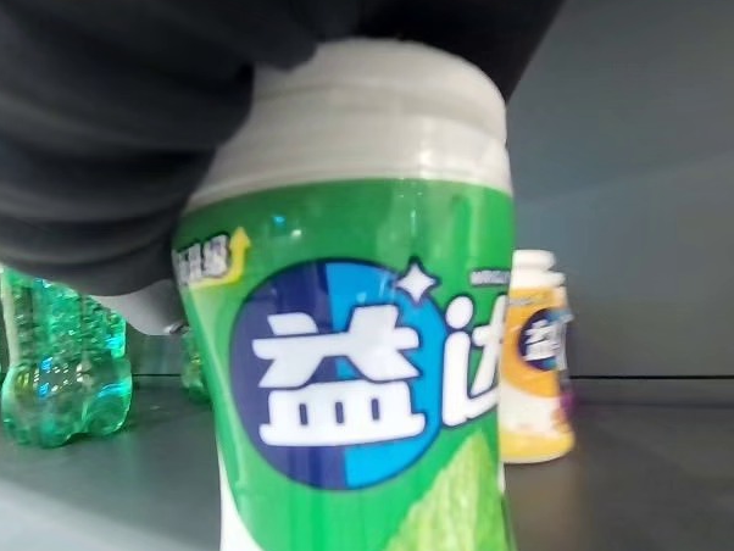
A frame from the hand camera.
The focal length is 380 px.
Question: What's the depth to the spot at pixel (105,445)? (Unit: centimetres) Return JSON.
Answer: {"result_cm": 21.2}

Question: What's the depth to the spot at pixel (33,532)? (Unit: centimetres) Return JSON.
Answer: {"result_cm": 12.1}

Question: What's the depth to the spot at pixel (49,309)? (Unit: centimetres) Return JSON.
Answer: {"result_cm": 21.8}

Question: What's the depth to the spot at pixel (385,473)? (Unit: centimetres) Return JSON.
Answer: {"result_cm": 6.1}

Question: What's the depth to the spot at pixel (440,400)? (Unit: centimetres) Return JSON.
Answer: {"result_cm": 6.2}

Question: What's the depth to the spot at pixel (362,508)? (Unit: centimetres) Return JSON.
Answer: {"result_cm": 6.0}

